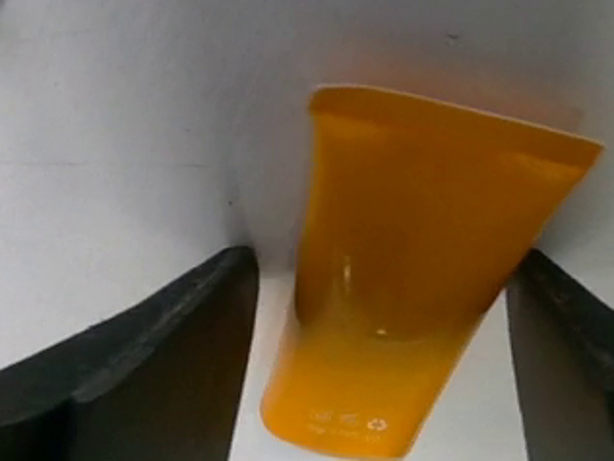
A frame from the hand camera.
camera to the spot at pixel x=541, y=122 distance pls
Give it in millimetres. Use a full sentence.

The z-distance from the camera to the spot at pixel x=541, y=122 is 117 millimetres.

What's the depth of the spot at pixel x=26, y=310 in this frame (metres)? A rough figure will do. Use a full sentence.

In camera coordinates, the spot at pixel x=26, y=310 has a depth of 0.17 metres.

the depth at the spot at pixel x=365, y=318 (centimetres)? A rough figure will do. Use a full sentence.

Looking through the camera, the spot at pixel x=365, y=318 is about 14 centimetres away.

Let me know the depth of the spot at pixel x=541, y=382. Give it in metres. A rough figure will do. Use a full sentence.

In this image, the depth of the spot at pixel x=541, y=382 is roughly 0.11 metres.

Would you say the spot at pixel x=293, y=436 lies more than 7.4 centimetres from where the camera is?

Yes

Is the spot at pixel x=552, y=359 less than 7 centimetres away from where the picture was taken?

No

